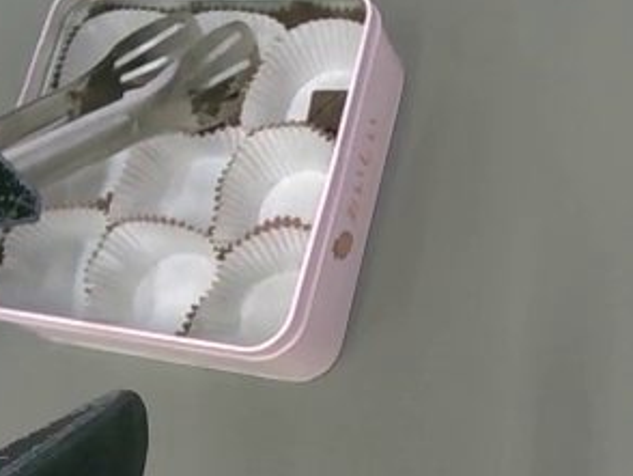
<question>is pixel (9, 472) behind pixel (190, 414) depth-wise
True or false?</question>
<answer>False</answer>
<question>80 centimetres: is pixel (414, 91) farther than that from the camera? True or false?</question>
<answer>False</answer>
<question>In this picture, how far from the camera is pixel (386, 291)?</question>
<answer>Around 39.7 centimetres.</answer>
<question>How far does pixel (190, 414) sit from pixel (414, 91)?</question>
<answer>Best guess: 19.5 centimetres.</answer>
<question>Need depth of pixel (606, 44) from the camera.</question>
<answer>Estimated at 40.4 centimetres.</answer>
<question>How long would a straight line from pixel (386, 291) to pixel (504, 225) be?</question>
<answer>Best guess: 6.4 centimetres.</answer>
